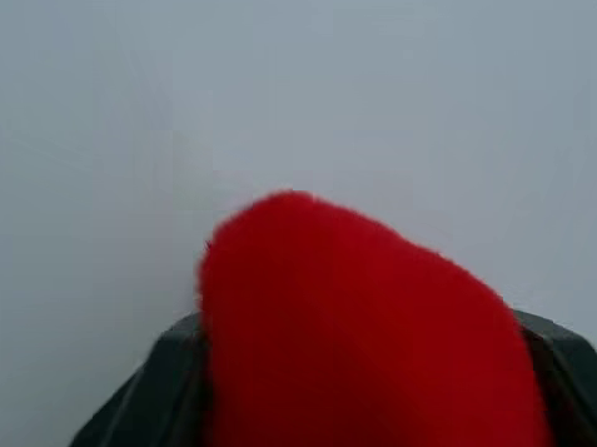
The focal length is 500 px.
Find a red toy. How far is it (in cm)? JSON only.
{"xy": [378, 436], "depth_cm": 5.9}
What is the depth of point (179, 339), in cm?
7.2
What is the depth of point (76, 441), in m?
0.06
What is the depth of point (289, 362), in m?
0.07
